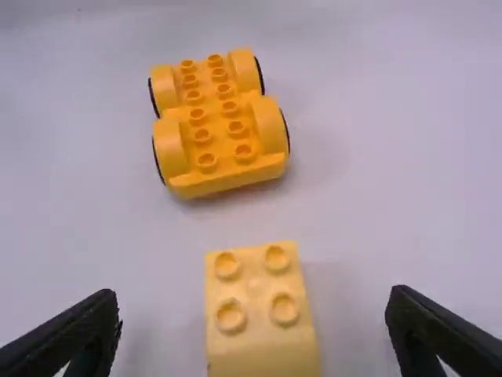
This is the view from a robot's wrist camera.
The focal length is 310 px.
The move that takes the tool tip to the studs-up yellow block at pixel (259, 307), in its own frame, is 0.2cm right, 0.2cm down and 0.1cm forward.
